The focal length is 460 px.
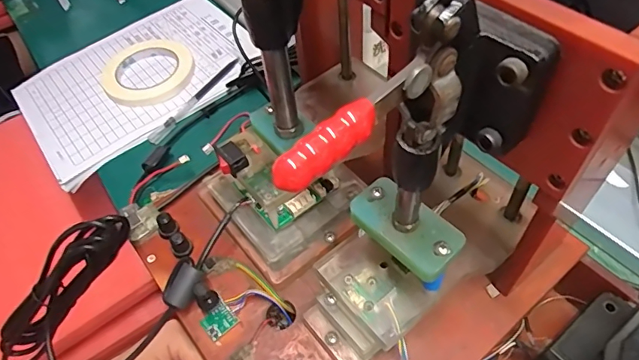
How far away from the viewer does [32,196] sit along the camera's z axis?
70.3 cm

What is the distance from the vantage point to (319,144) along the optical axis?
0.479ft

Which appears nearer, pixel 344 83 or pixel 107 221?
pixel 107 221

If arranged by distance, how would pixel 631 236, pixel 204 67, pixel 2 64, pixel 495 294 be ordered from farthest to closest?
pixel 2 64, pixel 204 67, pixel 631 236, pixel 495 294

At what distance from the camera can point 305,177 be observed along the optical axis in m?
0.148

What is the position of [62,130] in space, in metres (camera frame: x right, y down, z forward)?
(-0.299, -0.057, 0.532)

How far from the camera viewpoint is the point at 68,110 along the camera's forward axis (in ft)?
1.798

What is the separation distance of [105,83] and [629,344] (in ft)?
1.850

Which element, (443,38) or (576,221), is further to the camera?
(576,221)

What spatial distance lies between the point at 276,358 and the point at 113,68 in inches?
17.09

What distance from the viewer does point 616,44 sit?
0.484 feet

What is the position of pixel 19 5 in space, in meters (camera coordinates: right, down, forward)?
(-0.449, -0.261, 0.685)

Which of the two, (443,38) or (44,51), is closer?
(443,38)

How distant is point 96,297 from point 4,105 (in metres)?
0.517

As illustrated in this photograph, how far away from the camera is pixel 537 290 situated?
309mm

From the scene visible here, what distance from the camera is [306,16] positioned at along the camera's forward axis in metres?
0.354

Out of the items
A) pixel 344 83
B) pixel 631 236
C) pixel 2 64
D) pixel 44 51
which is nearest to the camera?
pixel 344 83

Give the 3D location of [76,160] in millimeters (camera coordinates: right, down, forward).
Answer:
(-271, -21, 509)

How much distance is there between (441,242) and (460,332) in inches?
3.62

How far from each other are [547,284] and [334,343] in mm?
151

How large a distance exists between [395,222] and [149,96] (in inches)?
15.80

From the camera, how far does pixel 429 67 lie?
0.514 feet

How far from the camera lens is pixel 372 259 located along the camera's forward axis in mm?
288
